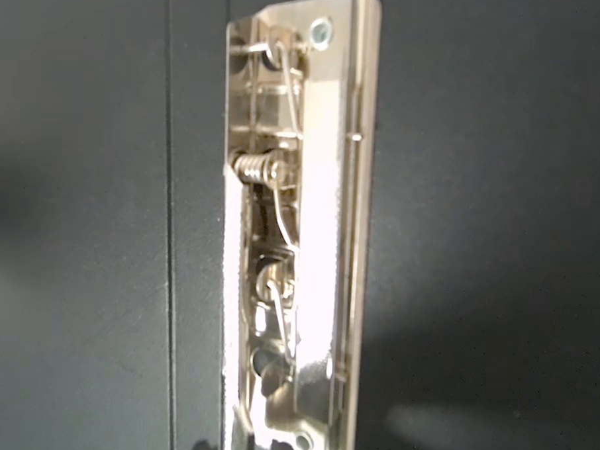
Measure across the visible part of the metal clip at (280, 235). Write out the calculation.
Real size: about 3.2 cm
Edges: (224, 234), (366, 238)
Size in pixels = sqrt((366 - 224)^2 + (238 - 234)^2) = 142 px
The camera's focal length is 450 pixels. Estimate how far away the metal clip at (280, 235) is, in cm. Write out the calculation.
Depth = focal length * real size / size in pixels = 450 * 3.2 / 142 = 10.1 cm
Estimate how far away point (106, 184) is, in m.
0.137
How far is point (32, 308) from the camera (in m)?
0.171
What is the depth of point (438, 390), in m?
0.088
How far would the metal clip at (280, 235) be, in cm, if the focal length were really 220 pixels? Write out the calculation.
Depth = focal length * real size / size in pixels = 220 * 3.2 / 142 = 5.0 cm
